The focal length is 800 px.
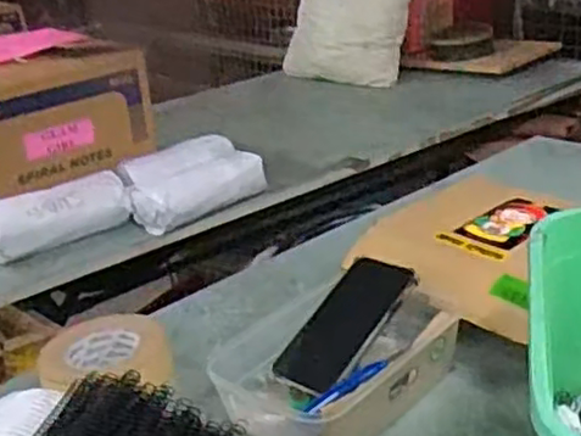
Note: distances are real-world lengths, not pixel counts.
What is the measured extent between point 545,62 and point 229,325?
194.1cm

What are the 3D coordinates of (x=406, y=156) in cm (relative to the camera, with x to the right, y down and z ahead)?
(28.0, -14.9, 194.0)

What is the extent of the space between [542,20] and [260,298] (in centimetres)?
198.0

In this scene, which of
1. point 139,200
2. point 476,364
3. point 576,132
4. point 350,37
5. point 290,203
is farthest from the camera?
point 350,37

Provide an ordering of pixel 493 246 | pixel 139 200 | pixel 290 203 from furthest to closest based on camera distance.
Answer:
pixel 290 203 → pixel 139 200 → pixel 493 246

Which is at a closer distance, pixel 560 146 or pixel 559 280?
pixel 559 280

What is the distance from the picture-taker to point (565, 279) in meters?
0.702

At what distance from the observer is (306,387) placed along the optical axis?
78.9 centimetres

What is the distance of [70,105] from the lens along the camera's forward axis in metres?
1.667

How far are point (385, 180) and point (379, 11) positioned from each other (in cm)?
94.5

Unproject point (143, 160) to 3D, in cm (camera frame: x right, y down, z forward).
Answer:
(-31.5, -12.4, 172.2)

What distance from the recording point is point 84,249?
5.101 ft

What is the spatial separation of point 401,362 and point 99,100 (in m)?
1.155

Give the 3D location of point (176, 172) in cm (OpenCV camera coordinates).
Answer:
(-23.4, -9.4, 165.0)

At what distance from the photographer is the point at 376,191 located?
6.317ft

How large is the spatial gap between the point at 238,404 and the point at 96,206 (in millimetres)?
908

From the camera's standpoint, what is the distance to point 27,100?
160.9 cm

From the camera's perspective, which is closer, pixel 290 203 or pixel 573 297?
pixel 573 297

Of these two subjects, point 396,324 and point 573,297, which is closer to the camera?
point 573,297

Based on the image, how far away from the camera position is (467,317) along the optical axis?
0.817 m

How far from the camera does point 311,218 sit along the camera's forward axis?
1.856 meters

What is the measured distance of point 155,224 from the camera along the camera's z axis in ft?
5.126

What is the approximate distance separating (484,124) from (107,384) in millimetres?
1559
